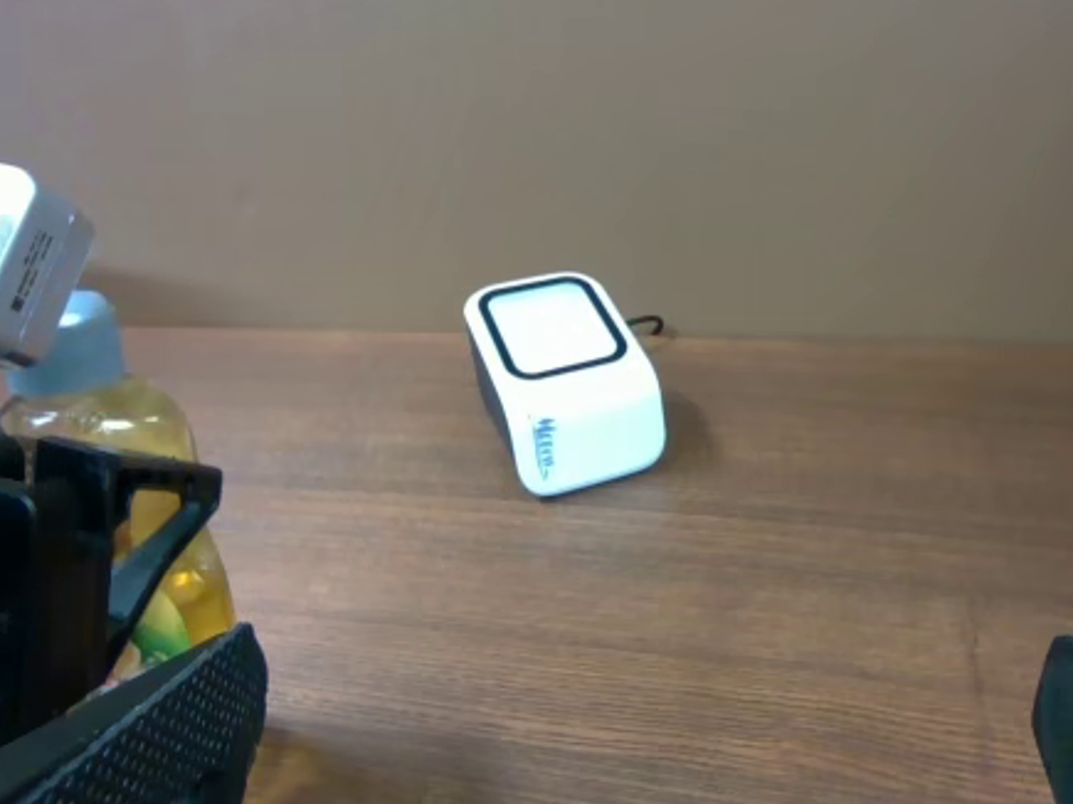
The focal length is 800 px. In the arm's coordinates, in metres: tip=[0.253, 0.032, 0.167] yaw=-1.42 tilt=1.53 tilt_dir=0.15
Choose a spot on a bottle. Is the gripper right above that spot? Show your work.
Bottle: at (80, 398)
Going straight down, the gripper lands: below the image
Error right in the image ≈ -0.174 m
Error up in the image ≈ 0.141 m
Image right, in the arm's axes = (cos(yaw), sin(yaw)) = (cos(-1.42), sin(-1.42)) = (0.150, -0.989)
Image up, in the arm's axes = (-sin(yaw), cos(yaw)) = (0.989, 0.150)
Move = error right × image right + error up × image up = -0.174 × (0.150, -0.989) + 0.141 × (0.989, 0.150) = (0.113, 0.193) m
New position = tip + move = (0.253, 0.032) + (0.113, 0.193) = (0.366, 0.225) m
Distance to move = √(0.113² + 0.193²) = 0.224 m
Lined up (within 0.02 m)? 0.224 ≥ 0.02, so no
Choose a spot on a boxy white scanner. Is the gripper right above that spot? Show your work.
Boxy white scanner: at (568, 381)
Going straight down, the gripper lands: below the image
Error right in the image ≈ -0.052 m
Error up in the image ≈ 0.325 m
Image right, in the arm's axes = (cos(yaw), sin(yaw)) = (cos(-1.42), sin(-1.42)) = (0.150, -0.989)
Image up, in the arm's axes = (-sin(yaw), cos(yaw)) = (0.989, 0.150)
Move = error right × image right + error up × image up = -0.052 × (0.150, -0.989) + 0.325 × (0.989, 0.150) = (0.314, 0.100) m
New position = tip + move = (0.253, 0.032) + (0.314, 0.100) = (0.567, 0.132) m
Distance to move = √(0.314² + 0.100²) = 0.330 m
Lined up (within 0.02 m)? 0.330 ≥ 0.02, so no
